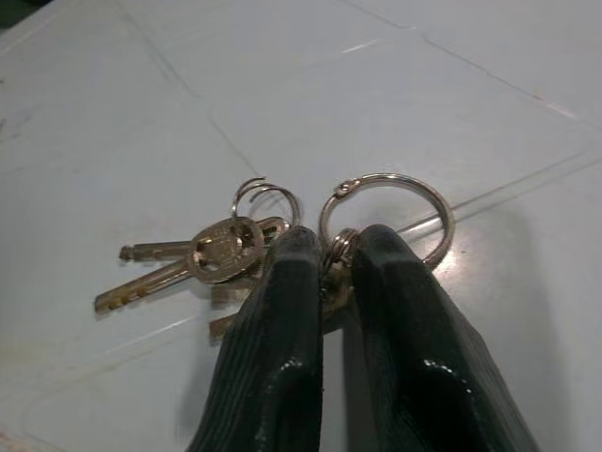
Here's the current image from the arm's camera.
Please compare the point at x=266, y=278 and the point at x=131, y=202 and say which is nearer to the camera.
I'd say the point at x=266, y=278.
Where along the depth axis is the point at x=286, y=186, counting from the camera?
Close to 13.7cm.
hey which is further back, the point at x=512, y=119 or the point at x=293, y=111
The point at x=293, y=111, I'd say.
Of the point at x=190, y=141 and the point at x=497, y=165, is the latter farther from the camera? Write 1 for yes and 0 for no.
0
Calculate the distance from the point at x=131, y=202 to the point at x=286, y=186.
I get 5.9cm.
